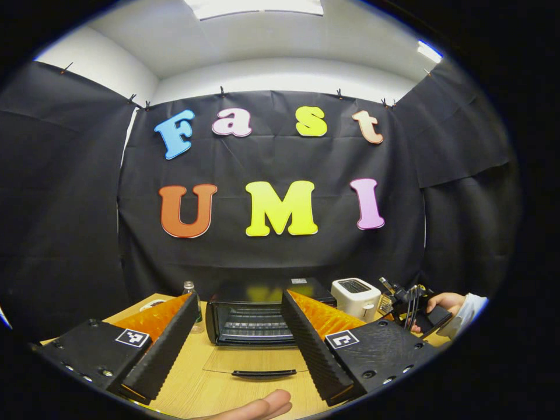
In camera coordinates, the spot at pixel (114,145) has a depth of 62.2 cm.
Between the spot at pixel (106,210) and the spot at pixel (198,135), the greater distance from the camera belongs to the spot at pixel (198,135).
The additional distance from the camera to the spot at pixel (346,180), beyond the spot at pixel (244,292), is 44.5 cm.
